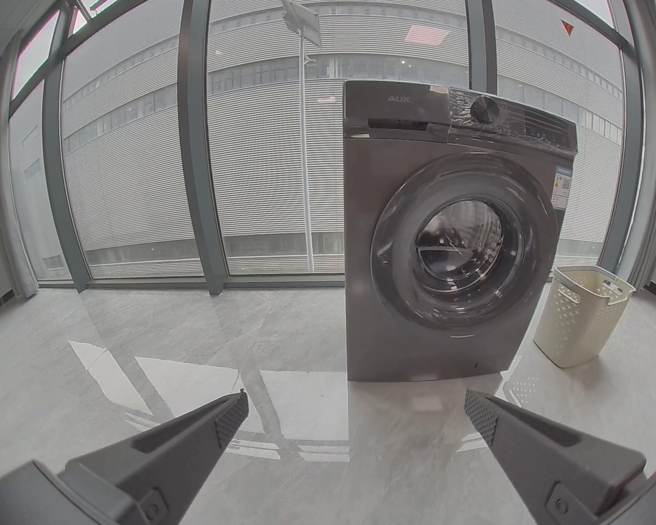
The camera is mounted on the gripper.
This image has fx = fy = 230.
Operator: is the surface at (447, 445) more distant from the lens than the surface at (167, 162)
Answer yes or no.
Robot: No
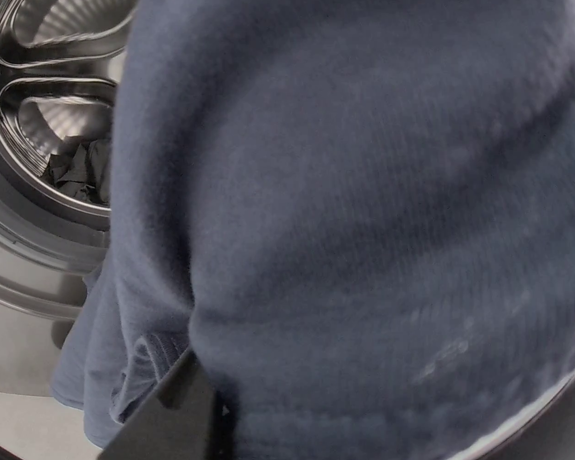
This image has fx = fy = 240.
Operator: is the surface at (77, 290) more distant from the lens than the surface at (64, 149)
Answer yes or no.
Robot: No
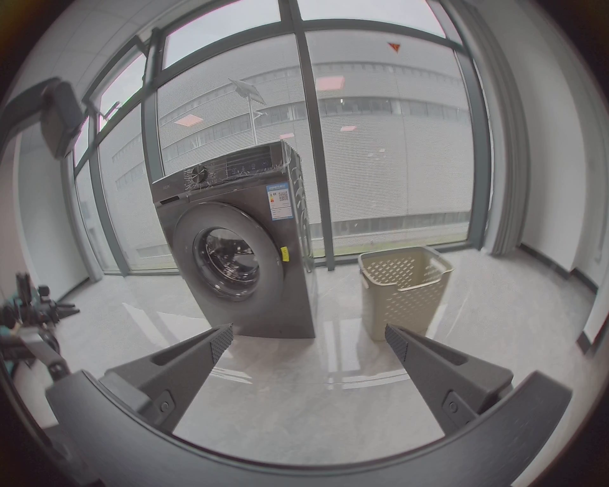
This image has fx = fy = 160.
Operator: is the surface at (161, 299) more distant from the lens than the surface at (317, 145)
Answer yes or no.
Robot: Yes
